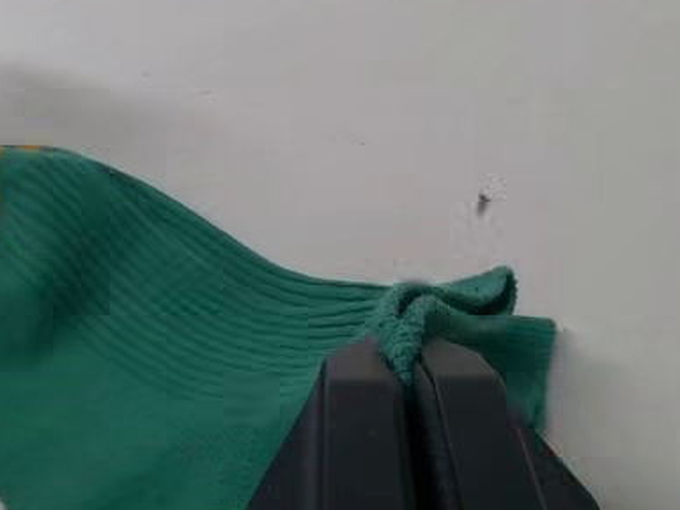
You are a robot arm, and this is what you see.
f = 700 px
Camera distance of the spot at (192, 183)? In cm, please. ~22.3cm
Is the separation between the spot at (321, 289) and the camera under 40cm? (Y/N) Y
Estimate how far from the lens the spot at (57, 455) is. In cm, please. ~16.0cm
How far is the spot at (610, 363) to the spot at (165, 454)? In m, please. ~0.096m
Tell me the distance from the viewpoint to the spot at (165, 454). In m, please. ~0.148m
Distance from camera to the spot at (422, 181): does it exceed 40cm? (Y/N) N
